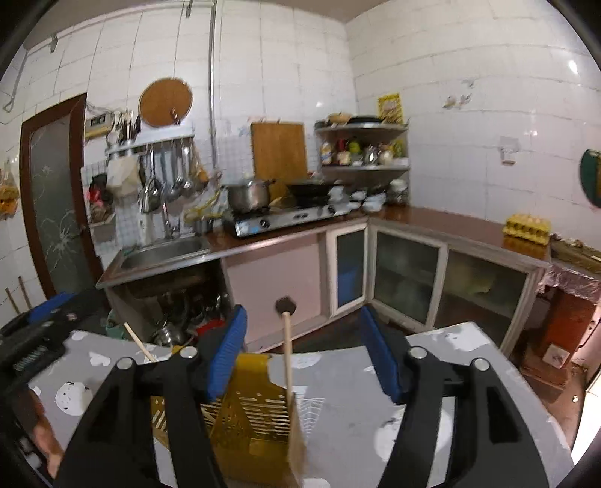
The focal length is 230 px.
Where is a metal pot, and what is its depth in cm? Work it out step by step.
Pixel: (249, 195)
Opposite edges: (228, 198), (269, 193)
Size in the image = sqrt((269 - 228)^2 + (198 - 193)^2) = 41 px
Real size ≈ 22.9 cm
Distance from the camera = focal length * real size / size in the image = 230 * 22.9 / 41 = 128.5 cm
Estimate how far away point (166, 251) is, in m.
1.064
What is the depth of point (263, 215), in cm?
119.2
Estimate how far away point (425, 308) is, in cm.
117.5
